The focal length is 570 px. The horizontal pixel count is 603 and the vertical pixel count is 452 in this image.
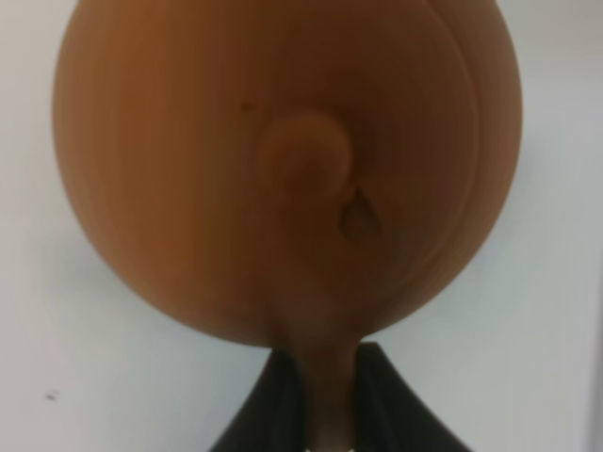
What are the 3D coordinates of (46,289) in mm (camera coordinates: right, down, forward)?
(-84, 21, 190)

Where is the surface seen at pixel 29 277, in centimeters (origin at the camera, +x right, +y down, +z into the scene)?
(-8.8, 1.6, 18.6)

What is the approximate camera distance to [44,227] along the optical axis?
182mm

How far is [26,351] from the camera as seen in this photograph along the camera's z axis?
195 millimetres

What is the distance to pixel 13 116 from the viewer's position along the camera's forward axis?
0.17 metres

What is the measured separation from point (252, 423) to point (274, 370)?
0.02 m

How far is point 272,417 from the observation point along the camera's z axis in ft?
0.29

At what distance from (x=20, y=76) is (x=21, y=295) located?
0.07m

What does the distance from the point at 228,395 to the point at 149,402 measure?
0.03 m

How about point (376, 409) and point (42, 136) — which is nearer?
point (376, 409)

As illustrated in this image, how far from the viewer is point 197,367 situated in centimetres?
23.1

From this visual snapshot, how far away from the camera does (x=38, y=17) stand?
0.524 ft

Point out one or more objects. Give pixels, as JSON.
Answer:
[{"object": "teapot", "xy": [282, 169]}]

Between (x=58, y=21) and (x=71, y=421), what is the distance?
139mm

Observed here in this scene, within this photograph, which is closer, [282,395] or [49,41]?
[282,395]

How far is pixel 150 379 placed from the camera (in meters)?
0.22

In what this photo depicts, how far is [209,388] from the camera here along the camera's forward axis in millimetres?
238

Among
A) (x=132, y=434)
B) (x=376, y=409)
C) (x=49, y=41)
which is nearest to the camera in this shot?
(x=376, y=409)
